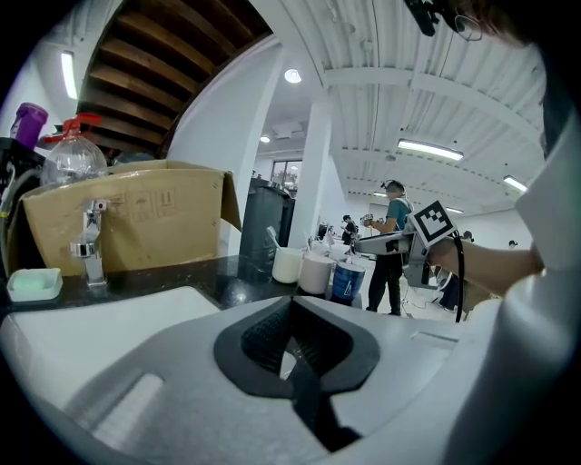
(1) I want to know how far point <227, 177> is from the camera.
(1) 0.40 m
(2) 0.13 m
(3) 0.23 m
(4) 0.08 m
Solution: (1)
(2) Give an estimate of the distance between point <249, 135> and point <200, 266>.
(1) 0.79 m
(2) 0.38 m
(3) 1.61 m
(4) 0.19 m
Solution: (1)
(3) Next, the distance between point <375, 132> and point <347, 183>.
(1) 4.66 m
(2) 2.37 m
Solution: (2)
